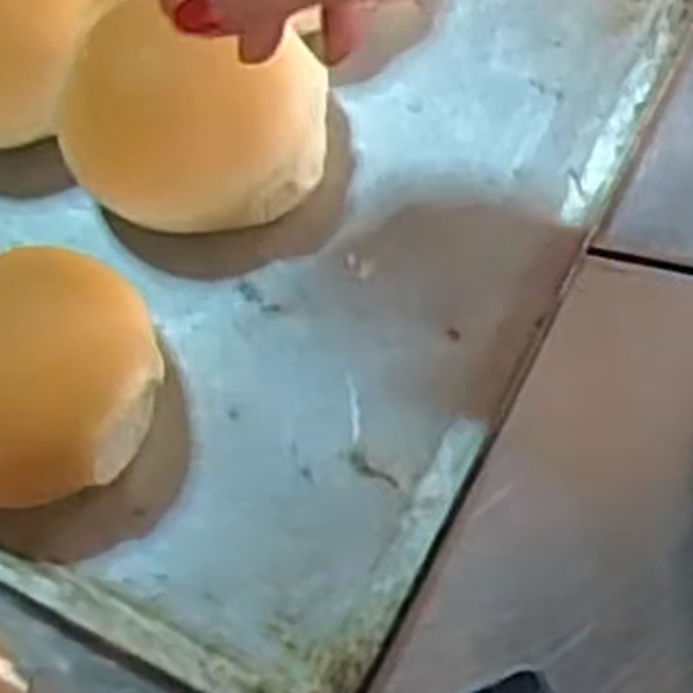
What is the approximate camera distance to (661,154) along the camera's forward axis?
18.33 inches

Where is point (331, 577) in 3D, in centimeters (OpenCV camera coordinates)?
(-0.5, 7.6, 44.2)

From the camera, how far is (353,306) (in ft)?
1.529

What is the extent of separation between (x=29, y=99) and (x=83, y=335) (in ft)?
0.312

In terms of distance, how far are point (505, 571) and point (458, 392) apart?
0.062m

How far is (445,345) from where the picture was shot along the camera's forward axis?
458mm

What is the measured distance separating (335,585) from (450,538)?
0.134ft

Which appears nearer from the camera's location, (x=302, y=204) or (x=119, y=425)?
(x=119, y=425)

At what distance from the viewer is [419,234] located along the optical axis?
47.0 centimetres

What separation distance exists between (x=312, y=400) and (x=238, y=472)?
35 millimetres

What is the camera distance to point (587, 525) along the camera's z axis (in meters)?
0.441

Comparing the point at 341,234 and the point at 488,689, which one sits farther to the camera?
the point at 341,234

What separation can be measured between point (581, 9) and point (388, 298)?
13.4cm

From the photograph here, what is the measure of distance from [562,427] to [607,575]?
51mm

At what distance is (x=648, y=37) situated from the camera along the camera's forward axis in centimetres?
47.7

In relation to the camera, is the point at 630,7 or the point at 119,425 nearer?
the point at 119,425

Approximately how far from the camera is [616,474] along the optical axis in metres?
0.444

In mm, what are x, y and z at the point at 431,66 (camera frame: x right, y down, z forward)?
(32, -105, 485)

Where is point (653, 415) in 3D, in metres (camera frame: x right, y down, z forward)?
(0.106, 0.024, 0.448)

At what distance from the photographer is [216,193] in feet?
1.509

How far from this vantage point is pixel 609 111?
18.56 inches
